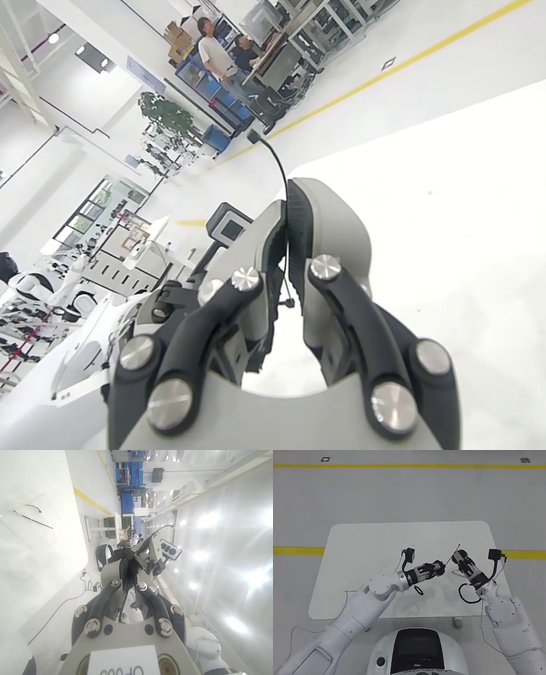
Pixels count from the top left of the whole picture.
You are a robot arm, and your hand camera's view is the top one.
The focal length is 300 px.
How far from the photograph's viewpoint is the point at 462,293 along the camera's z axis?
12.81 inches

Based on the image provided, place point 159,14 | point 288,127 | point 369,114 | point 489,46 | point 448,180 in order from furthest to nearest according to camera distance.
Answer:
point 159,14 > point 288,127 > point 369,114 > point 489,46 > point 448,180

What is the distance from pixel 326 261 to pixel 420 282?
0.336 metres

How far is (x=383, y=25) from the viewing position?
10.127ft

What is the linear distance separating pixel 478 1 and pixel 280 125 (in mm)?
2459

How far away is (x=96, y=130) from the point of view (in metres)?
5.984

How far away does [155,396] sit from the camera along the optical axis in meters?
0.062

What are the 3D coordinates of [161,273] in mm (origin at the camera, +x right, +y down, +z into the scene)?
(-1241, 518, 3407)

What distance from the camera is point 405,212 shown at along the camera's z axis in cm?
45.5

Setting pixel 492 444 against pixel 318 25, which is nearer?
pixel 492 444

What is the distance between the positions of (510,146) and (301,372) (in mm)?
426

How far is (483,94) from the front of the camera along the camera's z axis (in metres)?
1.392

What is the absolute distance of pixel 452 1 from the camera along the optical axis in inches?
84.41

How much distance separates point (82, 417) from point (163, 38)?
17.578 ft

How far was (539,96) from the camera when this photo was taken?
1.226 feet

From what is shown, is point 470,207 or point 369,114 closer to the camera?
point 470,207

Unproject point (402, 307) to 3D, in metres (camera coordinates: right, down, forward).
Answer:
(0.165, 0.102, 0.374)

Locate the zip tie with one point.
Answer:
[281, 167]
